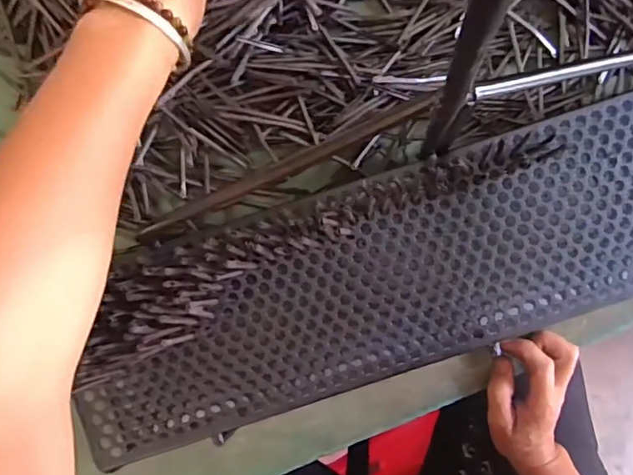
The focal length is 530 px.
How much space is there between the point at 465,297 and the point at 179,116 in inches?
10.60

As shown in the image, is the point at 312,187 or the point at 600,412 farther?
the point at 600,412

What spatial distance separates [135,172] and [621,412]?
106.6cm

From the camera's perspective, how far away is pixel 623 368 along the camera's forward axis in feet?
3.315

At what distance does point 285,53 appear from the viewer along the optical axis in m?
0.435

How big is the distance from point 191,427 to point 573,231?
1.004ft

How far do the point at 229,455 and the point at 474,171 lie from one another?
32.2 centimetres

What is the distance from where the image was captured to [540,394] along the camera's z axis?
0.403 m

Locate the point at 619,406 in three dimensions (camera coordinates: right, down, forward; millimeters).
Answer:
(651, 364, 1024)

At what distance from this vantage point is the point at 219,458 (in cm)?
47.4

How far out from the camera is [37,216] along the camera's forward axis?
0.282 metres

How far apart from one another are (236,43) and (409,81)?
13.5cm

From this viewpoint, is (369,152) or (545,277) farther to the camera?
(369,152)

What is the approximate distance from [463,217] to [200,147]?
233 mm

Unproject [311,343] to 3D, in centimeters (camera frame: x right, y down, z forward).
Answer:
(-0.1, 7.6, 37.7)

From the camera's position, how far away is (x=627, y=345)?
1.002 meters

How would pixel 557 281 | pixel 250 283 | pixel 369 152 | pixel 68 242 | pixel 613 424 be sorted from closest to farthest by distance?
pixel 68 242 → pixel 557 281 → pixel 250 283 → pixel 369 152 → pixel 613 424

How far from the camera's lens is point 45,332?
266 mm

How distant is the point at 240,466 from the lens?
0.471 metres

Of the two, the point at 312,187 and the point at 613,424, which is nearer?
the point at 312,187

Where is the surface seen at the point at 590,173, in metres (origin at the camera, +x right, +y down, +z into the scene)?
(0.195, -0.046, 0.348)

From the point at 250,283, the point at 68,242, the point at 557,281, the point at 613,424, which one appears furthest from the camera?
the point at 613,424

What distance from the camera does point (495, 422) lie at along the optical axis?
43.0 cm
